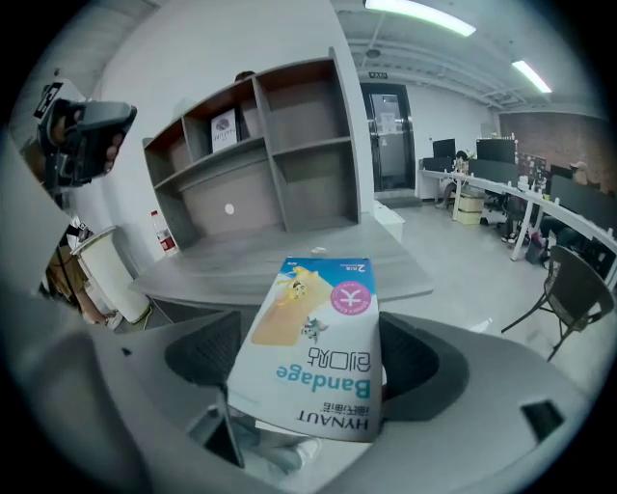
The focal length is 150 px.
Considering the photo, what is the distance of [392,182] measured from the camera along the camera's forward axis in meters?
2.796

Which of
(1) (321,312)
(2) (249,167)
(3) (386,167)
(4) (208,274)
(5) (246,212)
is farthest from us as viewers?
(3) (386,167)

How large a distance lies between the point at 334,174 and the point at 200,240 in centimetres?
73.3

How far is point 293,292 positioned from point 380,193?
10.976ft

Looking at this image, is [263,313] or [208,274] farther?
[208,274]

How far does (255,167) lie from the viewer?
1.756 ft

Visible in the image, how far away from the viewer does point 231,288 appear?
295mm

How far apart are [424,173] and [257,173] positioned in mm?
3322

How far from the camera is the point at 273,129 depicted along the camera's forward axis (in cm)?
43.3

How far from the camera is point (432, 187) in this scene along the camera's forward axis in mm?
2606

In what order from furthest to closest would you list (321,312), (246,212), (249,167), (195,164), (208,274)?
(246,212), (249,167), (195,164), (208,274), (321,312)

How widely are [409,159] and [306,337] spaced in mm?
3781

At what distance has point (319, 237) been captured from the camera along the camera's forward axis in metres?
0.445

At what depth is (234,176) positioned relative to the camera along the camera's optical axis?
0.556 m

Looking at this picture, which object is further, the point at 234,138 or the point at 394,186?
the point at 394,186

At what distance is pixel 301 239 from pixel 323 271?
1.139ft

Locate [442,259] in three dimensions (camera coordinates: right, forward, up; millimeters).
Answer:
(1439, 1224, -148)

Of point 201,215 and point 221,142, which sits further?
point 201,215

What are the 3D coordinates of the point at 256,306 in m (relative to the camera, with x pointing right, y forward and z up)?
(-0.093, 0.241, -0.110)

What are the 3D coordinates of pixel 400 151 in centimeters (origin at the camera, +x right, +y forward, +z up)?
(195.5, 247.1, 198.7)

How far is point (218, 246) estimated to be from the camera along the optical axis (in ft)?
1.751

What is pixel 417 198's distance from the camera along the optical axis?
2704 mm

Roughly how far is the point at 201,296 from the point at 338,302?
0.337 m
